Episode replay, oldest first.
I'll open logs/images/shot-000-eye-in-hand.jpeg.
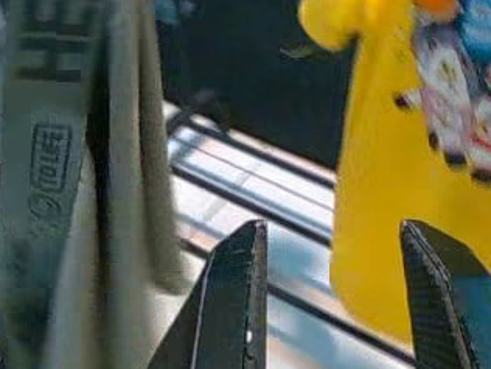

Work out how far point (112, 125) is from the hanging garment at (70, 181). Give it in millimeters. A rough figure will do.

27

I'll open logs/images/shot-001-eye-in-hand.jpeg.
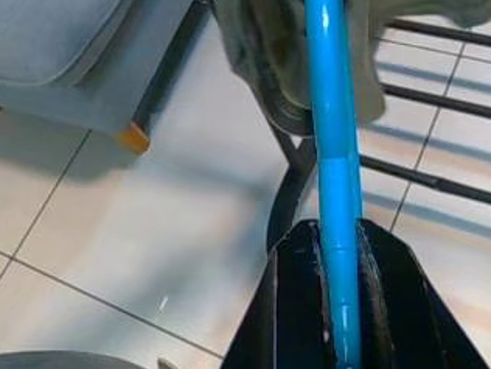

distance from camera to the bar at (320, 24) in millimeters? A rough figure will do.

101

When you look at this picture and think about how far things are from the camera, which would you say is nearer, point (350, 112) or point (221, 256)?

point (350, 112)

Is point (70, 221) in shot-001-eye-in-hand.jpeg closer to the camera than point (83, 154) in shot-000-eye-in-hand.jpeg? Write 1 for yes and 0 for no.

0

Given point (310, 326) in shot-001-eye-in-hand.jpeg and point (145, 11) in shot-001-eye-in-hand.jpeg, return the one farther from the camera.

point (145, 11) in shot-001-eye-in-hand.jpeg

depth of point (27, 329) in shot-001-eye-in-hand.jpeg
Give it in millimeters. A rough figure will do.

961

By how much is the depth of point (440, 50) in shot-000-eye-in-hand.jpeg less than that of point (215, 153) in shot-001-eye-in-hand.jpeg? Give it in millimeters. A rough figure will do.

532

